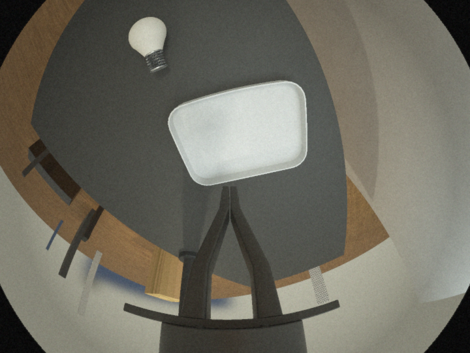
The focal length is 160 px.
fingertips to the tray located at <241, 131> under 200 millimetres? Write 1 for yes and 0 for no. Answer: 1
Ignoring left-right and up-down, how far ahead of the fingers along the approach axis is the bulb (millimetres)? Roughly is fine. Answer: Still 79 millimetres.
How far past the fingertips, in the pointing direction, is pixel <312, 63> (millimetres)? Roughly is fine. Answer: Roughly 128 millimetres.
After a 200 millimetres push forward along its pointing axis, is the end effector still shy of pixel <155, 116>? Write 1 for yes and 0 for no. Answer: 0
